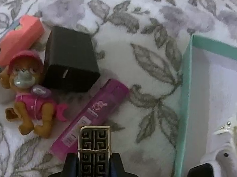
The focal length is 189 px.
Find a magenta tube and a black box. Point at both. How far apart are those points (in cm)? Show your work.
Magenta tube: pixel (94, 113), depth ≈ 14.9 cm
Black box: pixel (71, 58), depth ≈ 14.4 cm
Gap in the image plane ≈ 4.7 cm
Depth gap = 14.9 - 14.4 = 0.5 cm
Total distance = sqrt(gap in the image plane^2 + depth gap^2) = sqrt(4.7^2 + 0.5^2) = 4.7 cm
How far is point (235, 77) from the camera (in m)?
0.154
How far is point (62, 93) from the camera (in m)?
0.169
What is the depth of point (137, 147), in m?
0.146
